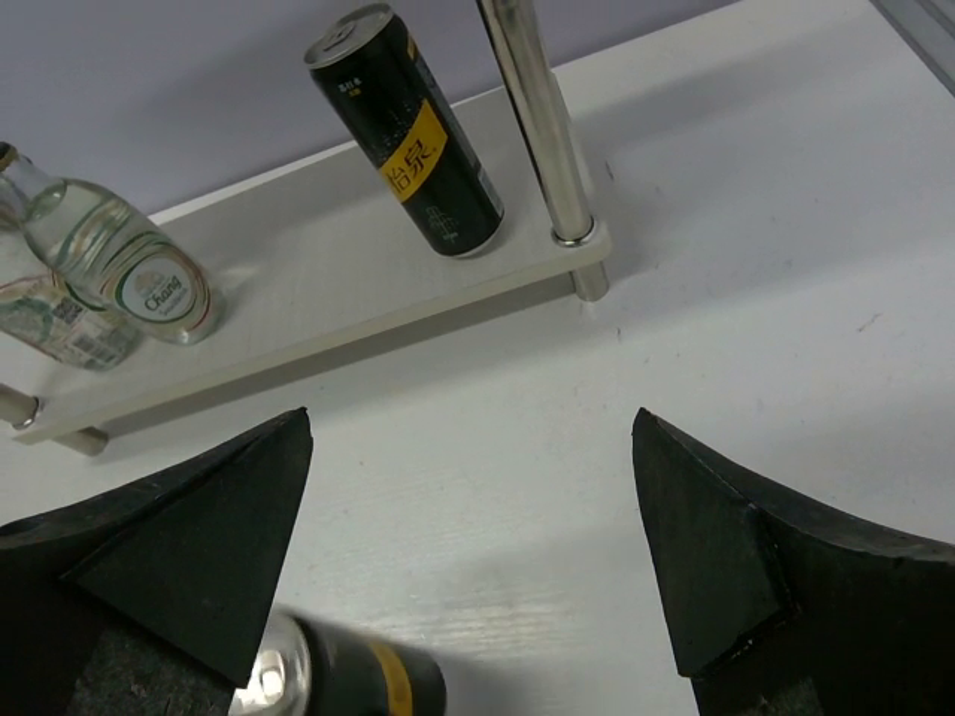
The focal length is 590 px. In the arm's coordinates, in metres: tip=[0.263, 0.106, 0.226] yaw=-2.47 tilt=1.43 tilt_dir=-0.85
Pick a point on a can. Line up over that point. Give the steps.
Can: pixel (369, 67)
Spot straight below the gripper: (621, 583)
Gap right in the image ≈ -0.066 m
Gap up in the image ≈ 0.213 m
Image right, in the arm's axes = (cos(yaw), sin(yaw)) = (cos(-2.47), sin(-2.47)) = (-0.783, -0.622)
Image up, in the arm's axes = (-sin(yaw), cos(yaw)) = (0.622, -0.783)
Move = gap right × image right + gap up × image up = -0.066 × (-0.783, -0.622) + 0.213 × (0.622, -0.783) = (0.184, -0.126) m
Goal = tip + move = (0.263, 0.106) + (0.184, -0.126) = (0.447, -0.020) m
Distance to move = √(0.184² + (-0.126)²) = 0.223 m
Lined up before the move (within 0.02 m)? 0.223 ≥ 0.02, so no
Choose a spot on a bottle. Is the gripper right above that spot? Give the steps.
Bottle: pixel (87, 234)
Spot straight below the gripper: (621, 583)
Gap right in the image ≈ -0.275 m
Gap up in the image ≈ 0.188 m
Image right, in the arm's axes = (cos(yaw), sin(yaw)) = (cos(-2.47), sin(-2.47)) = (-0.783, -0.622)
Image up, in the arm's axes = (-sin(yaw), cos(yaw)) = (0.622, -0.783)
Move = gap right × image right + gap up × image up = -0.275 × (-0.783, -0.622) + 0.188 × (0.622, -0.783) = (0.332, 0.024) m
Goal = tip + move = (0.263, 0.106) + (0.332, 0.024) = (0.595, 0.130) m
Distance to move = √(0.332² + 0.024²) = 0.333 m
Lined up (within 0.02 m)? 0.333 ≥ 0.02, so no
